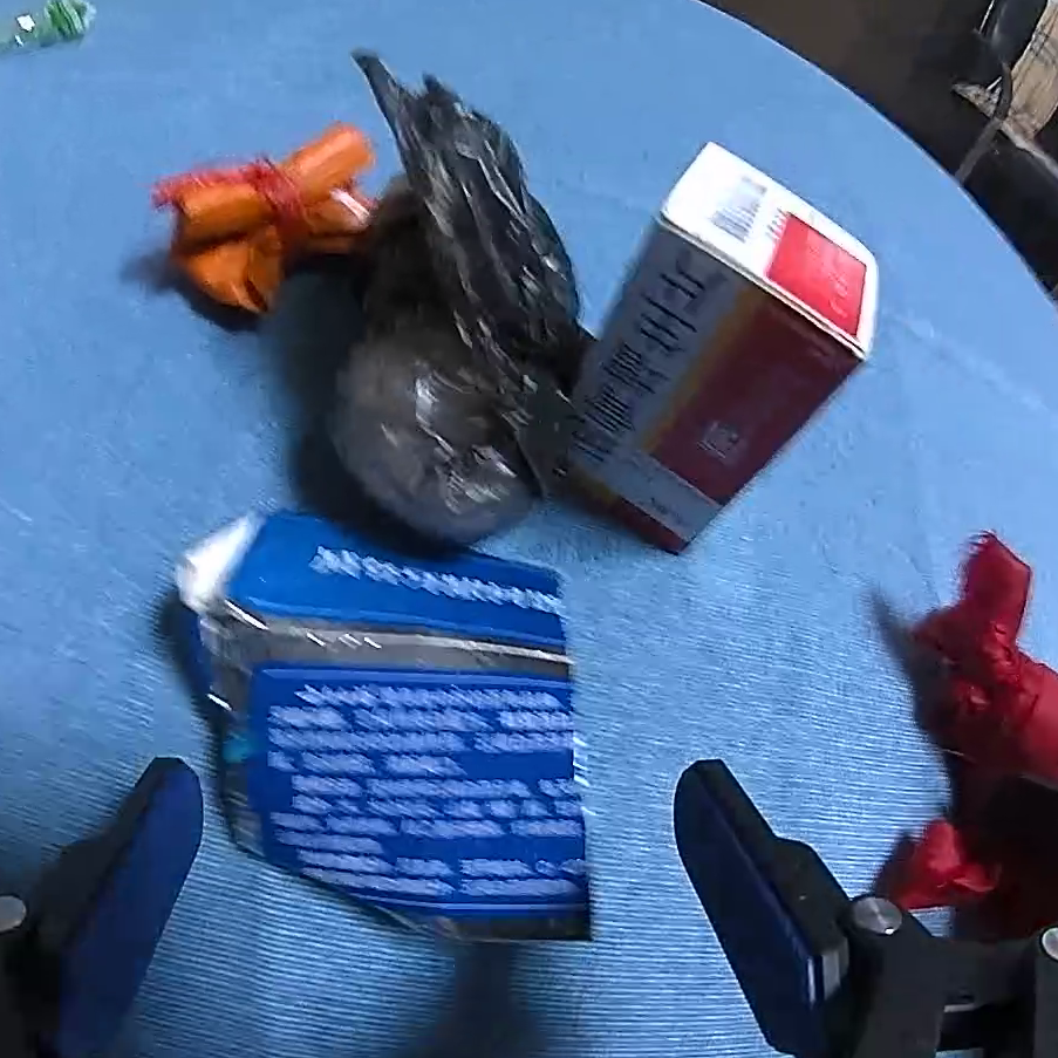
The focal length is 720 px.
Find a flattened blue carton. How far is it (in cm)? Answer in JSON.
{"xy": [413, 725], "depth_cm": 12.4}
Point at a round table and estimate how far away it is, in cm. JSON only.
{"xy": [846, 667], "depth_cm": 16.9}
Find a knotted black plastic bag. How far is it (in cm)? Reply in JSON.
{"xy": [448, 339], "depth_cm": 12.1}
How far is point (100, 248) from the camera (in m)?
0.185
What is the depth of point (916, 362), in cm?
24.0
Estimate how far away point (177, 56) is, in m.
0.244
